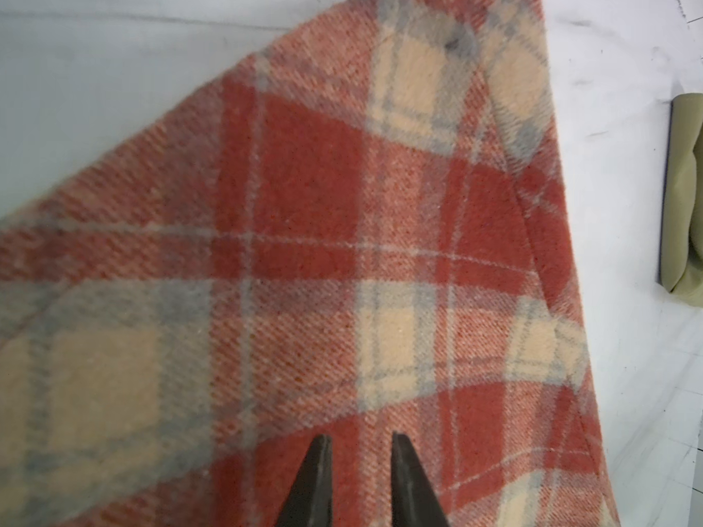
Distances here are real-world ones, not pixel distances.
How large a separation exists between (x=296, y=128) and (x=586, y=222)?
23.5 cm

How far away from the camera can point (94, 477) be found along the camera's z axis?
84mm

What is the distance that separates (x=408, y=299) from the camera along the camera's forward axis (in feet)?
0.448

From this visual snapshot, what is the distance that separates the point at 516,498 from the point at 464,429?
0.070 meters

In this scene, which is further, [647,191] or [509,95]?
[647,191]

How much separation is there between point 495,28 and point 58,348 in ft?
0.564

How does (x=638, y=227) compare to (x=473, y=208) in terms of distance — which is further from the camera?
(x=638, y=227)

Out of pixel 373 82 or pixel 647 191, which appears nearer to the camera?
pixel 373 82

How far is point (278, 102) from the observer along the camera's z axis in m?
0.101

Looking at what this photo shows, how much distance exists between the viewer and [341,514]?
0.126 meters

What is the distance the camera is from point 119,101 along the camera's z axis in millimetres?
88

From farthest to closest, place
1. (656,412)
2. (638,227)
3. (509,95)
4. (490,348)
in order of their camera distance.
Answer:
1. (656,412)
2. (638,227)
3. (490,348)
4. (509,95)

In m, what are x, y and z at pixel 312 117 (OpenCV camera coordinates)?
(-0.012, -0.042, 0.106)

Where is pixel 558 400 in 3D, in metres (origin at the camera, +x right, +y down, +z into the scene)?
(0.124, 0.076, 0.209)

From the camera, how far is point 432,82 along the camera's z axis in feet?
0.425

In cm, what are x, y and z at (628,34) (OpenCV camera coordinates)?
(21.4, -16.6, 26.2)

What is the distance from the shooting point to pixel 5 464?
0.076 metres

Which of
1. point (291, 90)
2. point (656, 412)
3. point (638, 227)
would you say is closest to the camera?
point (291, 90)

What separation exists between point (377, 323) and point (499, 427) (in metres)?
0.100

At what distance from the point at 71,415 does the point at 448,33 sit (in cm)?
15.9

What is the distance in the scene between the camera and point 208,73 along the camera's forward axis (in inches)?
3.85

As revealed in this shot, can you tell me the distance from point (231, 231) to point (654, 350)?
0.450 metres

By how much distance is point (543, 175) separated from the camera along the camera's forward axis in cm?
16.4
